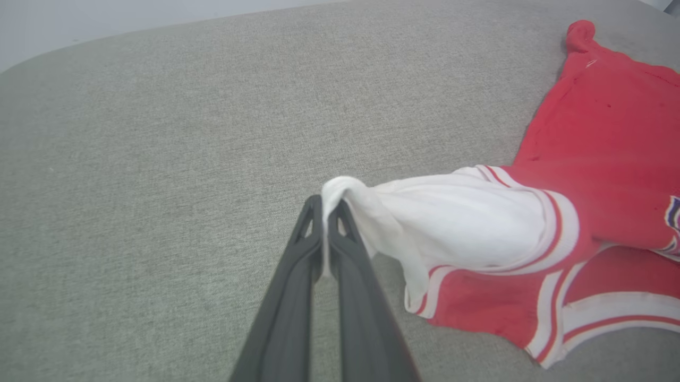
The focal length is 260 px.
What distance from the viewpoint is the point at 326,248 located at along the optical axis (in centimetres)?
8.2

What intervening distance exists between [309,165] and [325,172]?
1.3 centimetres

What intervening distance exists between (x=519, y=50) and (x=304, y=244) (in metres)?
0.33

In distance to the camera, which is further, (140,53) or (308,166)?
(140,53)

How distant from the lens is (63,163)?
19.9 centimetres

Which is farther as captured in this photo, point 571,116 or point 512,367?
point 571,116

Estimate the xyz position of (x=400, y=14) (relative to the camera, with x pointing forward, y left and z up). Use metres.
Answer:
(0.328, -0.078, 0.217)

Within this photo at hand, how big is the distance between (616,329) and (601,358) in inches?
0.88

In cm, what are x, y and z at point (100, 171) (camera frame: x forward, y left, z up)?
(19.3, 18.6, 0.9)

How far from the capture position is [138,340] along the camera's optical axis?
0.14 metres

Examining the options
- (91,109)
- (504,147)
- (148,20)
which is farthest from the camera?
(148,20)

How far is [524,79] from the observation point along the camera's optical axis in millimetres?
249

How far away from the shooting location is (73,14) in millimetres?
425

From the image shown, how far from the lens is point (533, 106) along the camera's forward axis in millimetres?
229

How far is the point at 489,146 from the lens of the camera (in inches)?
8.08

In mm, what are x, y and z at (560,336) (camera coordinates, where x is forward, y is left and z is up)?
(143, -128, -90)

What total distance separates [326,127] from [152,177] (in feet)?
0.45

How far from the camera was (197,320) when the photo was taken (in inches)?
5.68

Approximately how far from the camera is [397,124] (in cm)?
21.6

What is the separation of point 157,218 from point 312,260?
5.97 inches

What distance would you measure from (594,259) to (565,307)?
40 mm

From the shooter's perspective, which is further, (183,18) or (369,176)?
(183,18)

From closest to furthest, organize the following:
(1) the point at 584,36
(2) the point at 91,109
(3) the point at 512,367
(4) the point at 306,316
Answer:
(4) the point at 306,316 < (3) the point at 512,367 < (2) the point at 91,109 < (1) the point at 584,36
